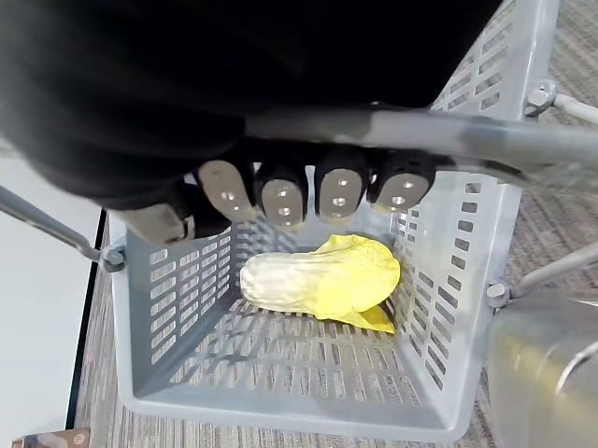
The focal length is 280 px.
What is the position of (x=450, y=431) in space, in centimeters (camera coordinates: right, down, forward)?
(10.6, 13.1, 18.6)

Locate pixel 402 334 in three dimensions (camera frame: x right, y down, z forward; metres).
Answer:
(0.113, 0.102, 0.289)

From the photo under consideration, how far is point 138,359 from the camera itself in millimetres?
207

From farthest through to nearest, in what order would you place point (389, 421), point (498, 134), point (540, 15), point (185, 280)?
1. point (185, 280)
2. point (389, 421)
3. point (540, 15)
4. point (498, 134)

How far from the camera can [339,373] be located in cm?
24.5

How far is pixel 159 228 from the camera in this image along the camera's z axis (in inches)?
3.56

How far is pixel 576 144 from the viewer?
0.066 meters

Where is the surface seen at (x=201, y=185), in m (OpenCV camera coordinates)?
(-0.027, -0.015, 0.084)

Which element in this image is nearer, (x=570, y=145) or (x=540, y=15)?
(x=570, y=145)

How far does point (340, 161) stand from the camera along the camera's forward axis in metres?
0.075

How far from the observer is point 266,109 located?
67 millimetres

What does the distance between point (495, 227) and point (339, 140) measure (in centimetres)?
12.6

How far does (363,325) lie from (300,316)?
0.073 m

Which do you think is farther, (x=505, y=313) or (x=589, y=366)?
(x=505, y=313)

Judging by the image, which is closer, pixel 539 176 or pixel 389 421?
pixel 539 176

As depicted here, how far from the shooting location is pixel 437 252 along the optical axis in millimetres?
225

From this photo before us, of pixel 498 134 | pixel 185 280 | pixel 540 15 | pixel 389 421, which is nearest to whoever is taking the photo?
pixel 498 134

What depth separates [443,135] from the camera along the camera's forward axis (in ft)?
0.224

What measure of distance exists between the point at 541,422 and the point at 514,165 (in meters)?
0.096

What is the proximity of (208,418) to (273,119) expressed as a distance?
21.7cm

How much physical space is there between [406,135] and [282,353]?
0.803 ft

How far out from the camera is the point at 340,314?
306 millimetres

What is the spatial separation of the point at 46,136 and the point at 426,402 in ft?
0.860
